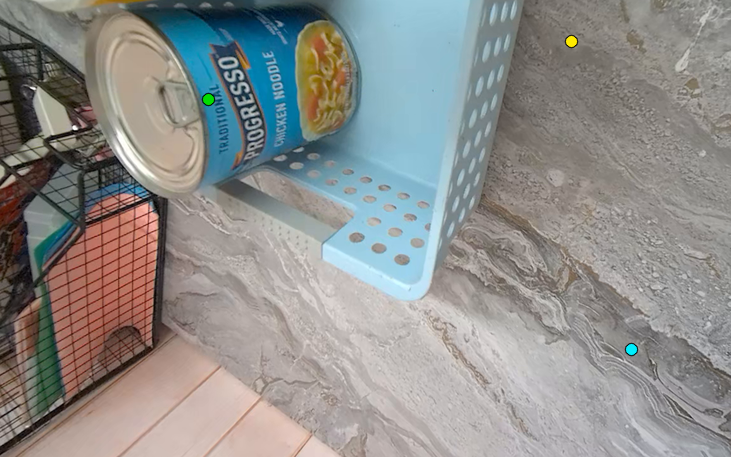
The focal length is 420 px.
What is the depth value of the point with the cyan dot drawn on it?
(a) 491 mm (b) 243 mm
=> (b) 243 mm
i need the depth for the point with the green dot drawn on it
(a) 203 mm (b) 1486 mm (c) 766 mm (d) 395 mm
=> (a) 203 mm
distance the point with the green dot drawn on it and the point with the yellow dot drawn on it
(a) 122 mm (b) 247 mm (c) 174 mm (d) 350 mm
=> (c) 174 mm
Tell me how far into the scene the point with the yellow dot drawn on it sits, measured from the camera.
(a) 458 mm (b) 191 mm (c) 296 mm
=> (b) 191 mm
